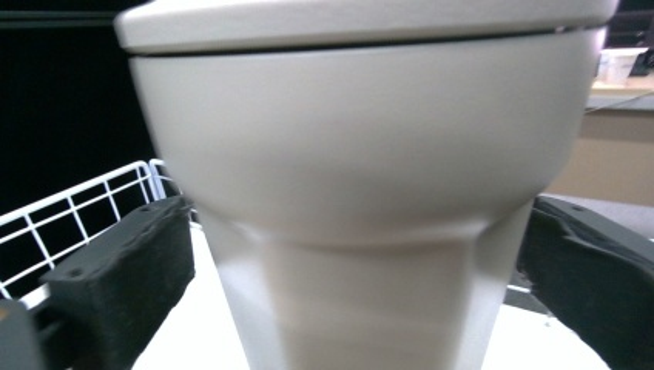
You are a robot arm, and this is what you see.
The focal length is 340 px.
Operator: Could you work out the distance between pixel [594, 111] and pixel [623, 122]? In inches, please. No need to be exact.
Robot: I'd say 4 inches.
Operator: What is the depth value of pixel [594, 111]? In inches, please. No need to be exact.
Robot: Pixel [594, 111] sits about 47 inches away.
Operator: How far does the camera sit from pixel [623, 122]? In inches, please. No need to be exact.
Robot: Roughly 46 inches.
Operator: distance camera pixel [610, 65]
In inches, please. No need to be exact.
Robot: Roughly 46 inches.
